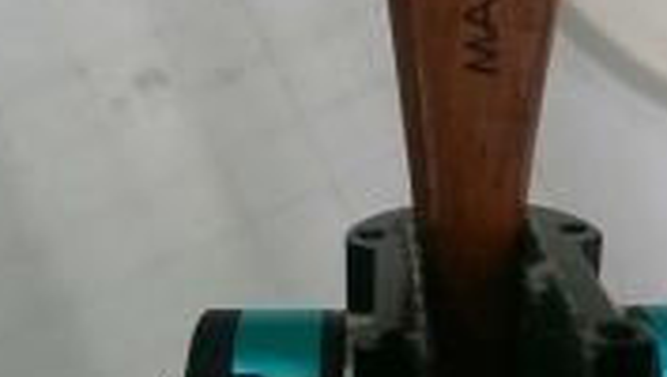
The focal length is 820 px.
### the depth at pixel <190, 213> in centimeters?
21 centimetres.

### How far off is the dark wooden spoon at <480, 24> from whoever took this picture in centimeters?
8 centimetres.

### Ranking pixel <292, 363> and pixel <24, 341> by distance from the camera, which comes out farther?
Pixel <24, 341>.

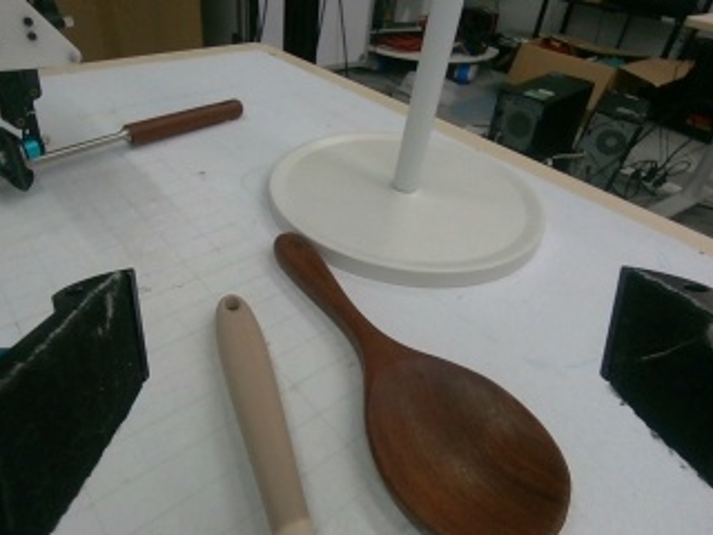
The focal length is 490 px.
### the depth at the pale wooden handle at <261, 411> in centimeters?
20 centimetres.

### How far off is the dark wooden spoon at <451, 435> from whoever took this picture in centimeters?
20 centimetres.

### Ranking pixel <446, 159> and pixel <52, 228> by distance from the camera, which comes out farther?
Pixel <446, 159>.

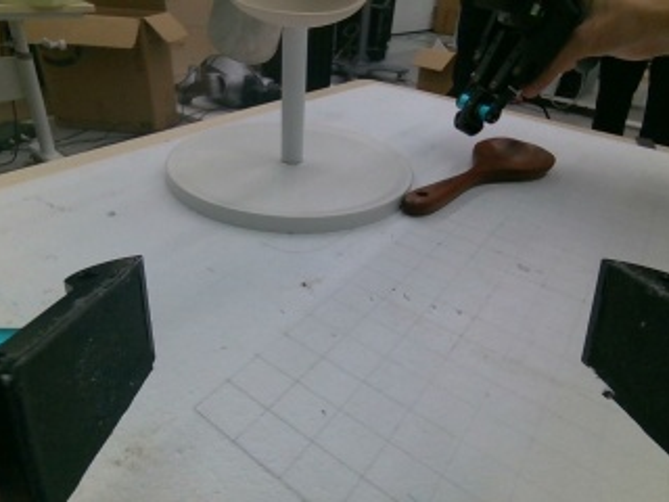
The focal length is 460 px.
### the depth at the pale hanging spoon at <243, 26> in centimeters?
30 centimetres.

### How far off is pixel <249, 442> from whoever took this picture in centimeters?
18 centimetres.

### Ranking pixel <15, 149> and pixel <419, 99> by distance from the camera, which comes out farther?
Pixel <15, 149>.

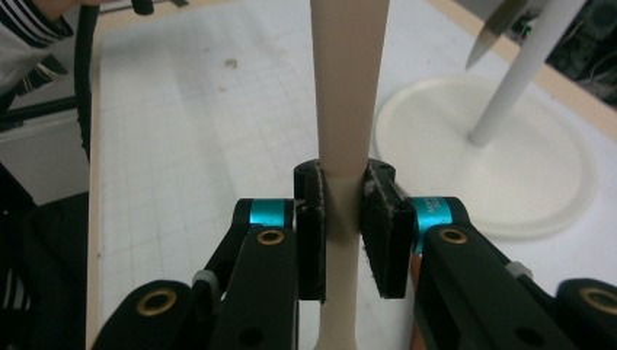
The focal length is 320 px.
### the depth at the pale handle at <348, 80> in centimeters?
7 centimetres.

### How far off is pixel <47, 72> from whoever took this picture in centimeters?
143 centimetres.

### Ranking pixel <578, 232> and pixel <469, 40> by distance from the camera, which comes out farther?
Pixel <469, 40>.

